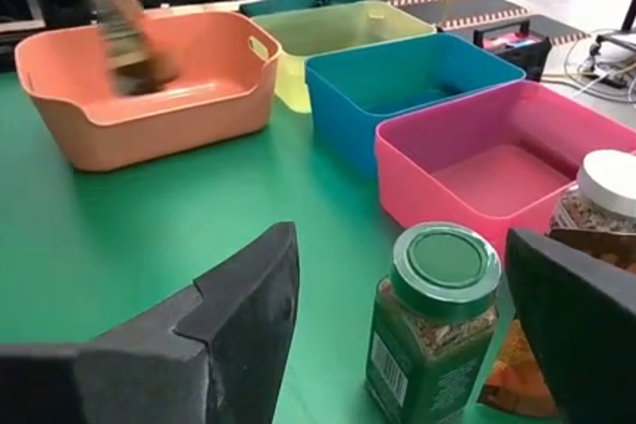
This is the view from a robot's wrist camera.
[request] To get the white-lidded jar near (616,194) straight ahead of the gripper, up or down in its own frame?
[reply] Down
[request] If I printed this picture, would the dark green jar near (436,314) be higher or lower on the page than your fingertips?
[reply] Lower
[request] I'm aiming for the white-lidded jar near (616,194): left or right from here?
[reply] Right
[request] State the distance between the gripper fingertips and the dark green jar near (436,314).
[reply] About 8.8 centimetres
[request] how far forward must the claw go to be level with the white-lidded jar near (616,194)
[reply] About 12.6 centimetres
